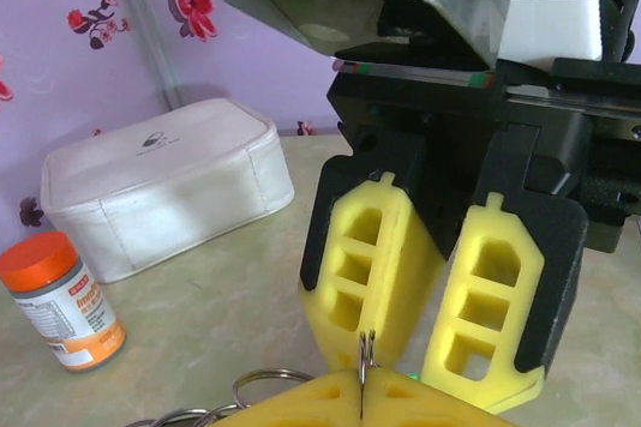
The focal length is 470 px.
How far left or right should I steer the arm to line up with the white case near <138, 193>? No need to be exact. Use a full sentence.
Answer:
The lateral move that lines the hand up with the white case near <138, 193> is 23cm to the left.
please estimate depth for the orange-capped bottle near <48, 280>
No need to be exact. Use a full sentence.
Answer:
Seen from the camera, the orange-capped bottle near <48, 280> lies at a depth of 34cm.
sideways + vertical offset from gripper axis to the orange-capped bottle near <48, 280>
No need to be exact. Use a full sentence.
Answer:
It's 23cm to the left and 13cm down in the gripper's frame.
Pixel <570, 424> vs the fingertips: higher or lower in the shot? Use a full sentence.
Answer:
Pixel <570, 424> is lower in the shot.
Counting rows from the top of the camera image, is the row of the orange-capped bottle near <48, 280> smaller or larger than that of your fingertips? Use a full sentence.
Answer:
The row number is smaller for the orange-capped bottle near <48, 280>.
